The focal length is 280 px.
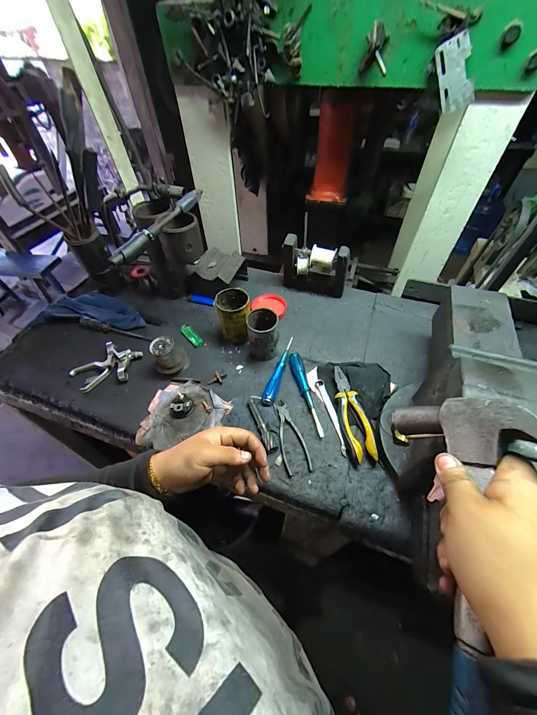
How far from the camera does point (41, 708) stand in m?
0.113

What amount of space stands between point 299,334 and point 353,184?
66.2cm

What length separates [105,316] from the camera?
77.0 centimetres

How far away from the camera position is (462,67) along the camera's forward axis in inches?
18.91

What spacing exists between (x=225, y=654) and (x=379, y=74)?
82.8 cm

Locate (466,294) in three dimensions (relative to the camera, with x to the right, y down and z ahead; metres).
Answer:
(0.381, -0.121, 0.539)

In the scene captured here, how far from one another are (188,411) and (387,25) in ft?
2.579

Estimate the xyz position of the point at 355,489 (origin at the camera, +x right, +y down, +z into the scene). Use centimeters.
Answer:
(14.7, 22.4, 47.3)

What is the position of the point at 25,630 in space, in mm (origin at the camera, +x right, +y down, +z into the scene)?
(-115, 130, 133)

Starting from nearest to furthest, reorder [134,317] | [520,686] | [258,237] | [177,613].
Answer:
[520,686] → [177,613] → [134,317] → [258,237]

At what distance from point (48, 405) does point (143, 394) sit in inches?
8.61

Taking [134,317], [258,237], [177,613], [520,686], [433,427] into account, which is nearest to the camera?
[520,686]

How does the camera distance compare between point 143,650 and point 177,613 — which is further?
point 177,613

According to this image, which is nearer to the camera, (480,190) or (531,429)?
(531,429)

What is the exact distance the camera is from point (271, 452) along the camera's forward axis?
513 mm

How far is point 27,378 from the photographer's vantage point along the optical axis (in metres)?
0.665

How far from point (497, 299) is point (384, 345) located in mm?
224

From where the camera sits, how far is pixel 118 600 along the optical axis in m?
0.163

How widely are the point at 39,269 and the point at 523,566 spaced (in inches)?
115.26

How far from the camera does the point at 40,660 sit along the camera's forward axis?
124 millimetres

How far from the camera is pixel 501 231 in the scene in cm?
81.4

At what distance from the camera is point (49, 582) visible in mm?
155

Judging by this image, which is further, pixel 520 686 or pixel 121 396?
pixel 121 396
